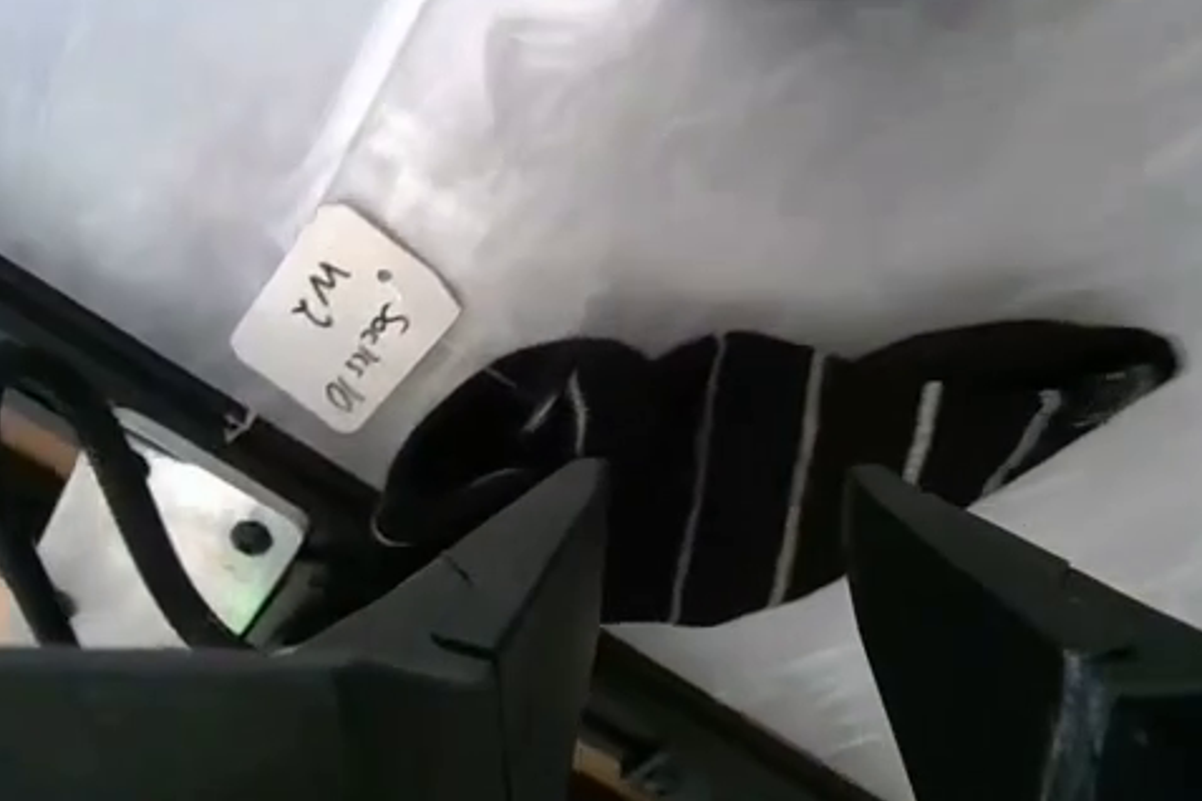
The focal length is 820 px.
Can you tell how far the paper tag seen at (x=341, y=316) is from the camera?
6.9 in

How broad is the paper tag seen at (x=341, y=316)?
1.4 in

